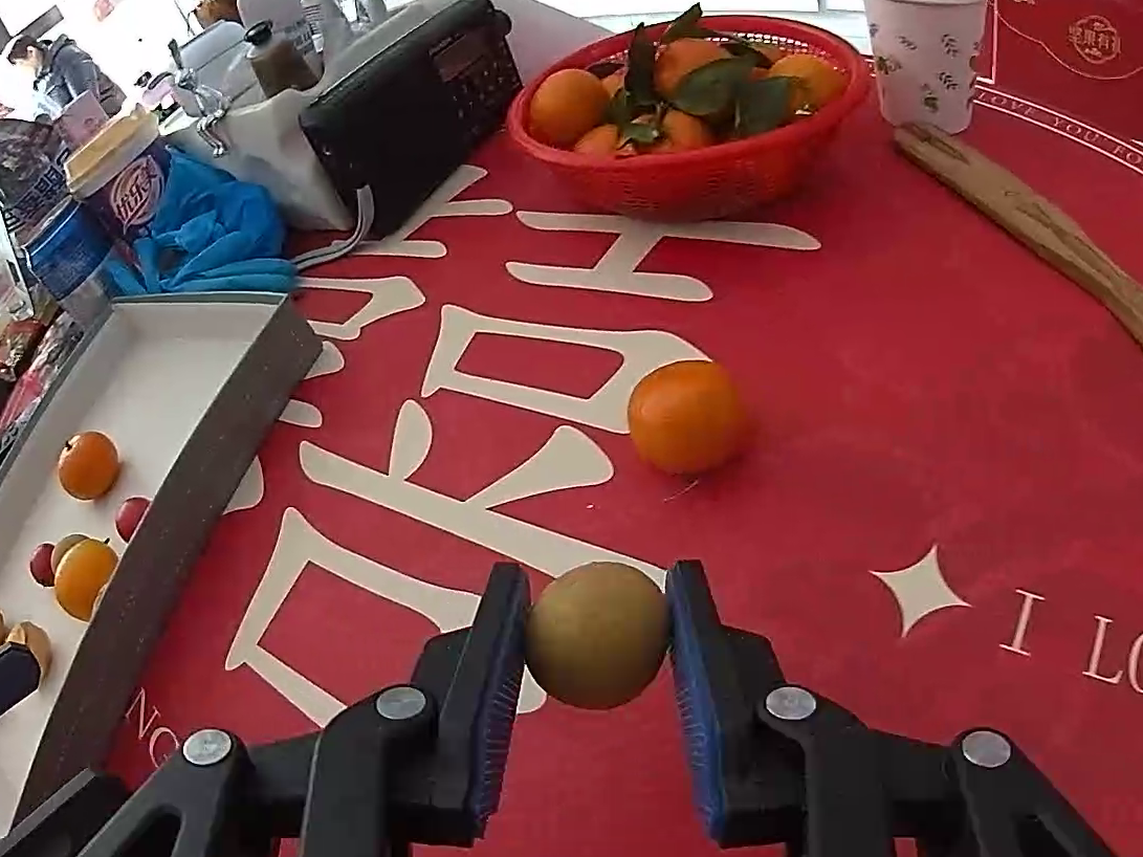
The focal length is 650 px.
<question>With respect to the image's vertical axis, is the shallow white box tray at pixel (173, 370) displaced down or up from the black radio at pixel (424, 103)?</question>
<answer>Down</answer>
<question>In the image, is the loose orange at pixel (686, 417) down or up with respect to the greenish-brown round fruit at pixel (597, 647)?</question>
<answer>Up</answer>
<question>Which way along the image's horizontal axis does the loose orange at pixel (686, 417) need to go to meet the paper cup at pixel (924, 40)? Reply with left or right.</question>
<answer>Right</answer>
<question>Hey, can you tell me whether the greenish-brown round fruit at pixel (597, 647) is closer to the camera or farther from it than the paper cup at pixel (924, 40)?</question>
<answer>Closer</answer>
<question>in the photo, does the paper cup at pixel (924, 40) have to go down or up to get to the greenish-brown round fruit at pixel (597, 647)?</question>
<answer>Down</answer>
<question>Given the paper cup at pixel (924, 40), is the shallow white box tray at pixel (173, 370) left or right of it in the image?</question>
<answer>Left</answer>
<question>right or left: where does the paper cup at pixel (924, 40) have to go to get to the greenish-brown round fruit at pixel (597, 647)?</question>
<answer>Left</answer>
